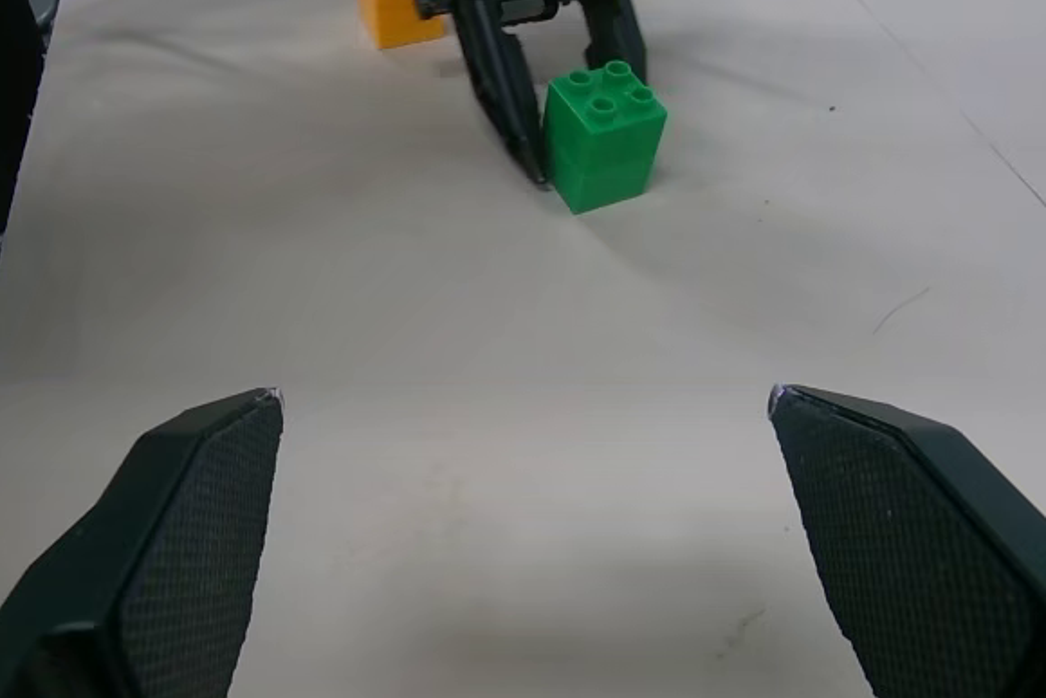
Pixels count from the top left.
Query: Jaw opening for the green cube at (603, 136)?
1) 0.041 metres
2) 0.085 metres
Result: 1)
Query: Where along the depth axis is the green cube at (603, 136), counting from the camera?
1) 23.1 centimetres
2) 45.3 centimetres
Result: 1)
